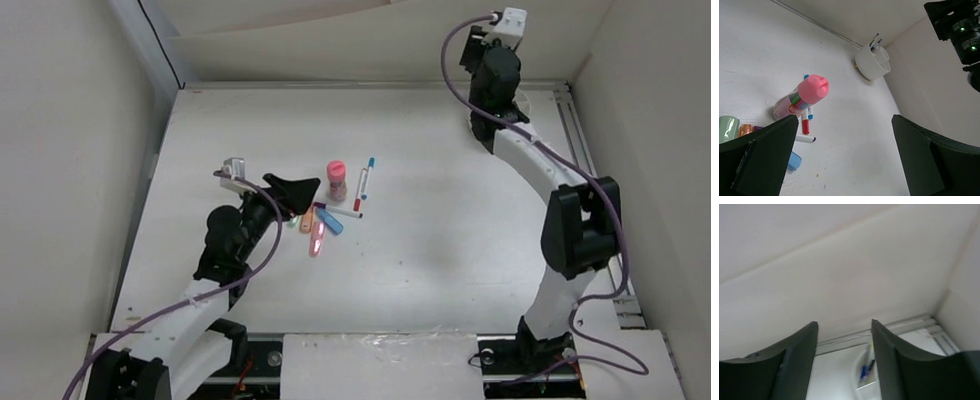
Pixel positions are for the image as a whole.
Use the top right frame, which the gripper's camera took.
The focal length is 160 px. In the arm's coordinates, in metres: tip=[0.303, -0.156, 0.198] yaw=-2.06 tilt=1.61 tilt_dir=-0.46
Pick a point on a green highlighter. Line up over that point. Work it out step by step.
Green highlighter: at (727, 127)
Spot straight below the gripper: (762, 167)
Offset right in the image ≈ -0.071 m
Offset up in the image ≈ 0.035 m
Image right, in the arm's axes = (cos(yaw), sin(yaw)) = (cos(-2.06), sin(-2.06)) = (-0.470, -0.883)
Image up, in the arm's axes = (-sin(yaw), cos(yaw)) = (0.883, -0.470)
Move = offset right × image right + offset up × image up = -0.071 × (-0.470, -0.883) + 0.035 × (0.883, -0.470) = (0.064, 0.046) m
Target = tip + move = (0.303, -0.156) + (0.064, 0.046) = (0.367, -0.110) m
Distance to move = √(0.064² + 0.046²) = 0.079 m
Lined up before the move (within 0.02 m)? 0.079 ≥ 0.02, so no
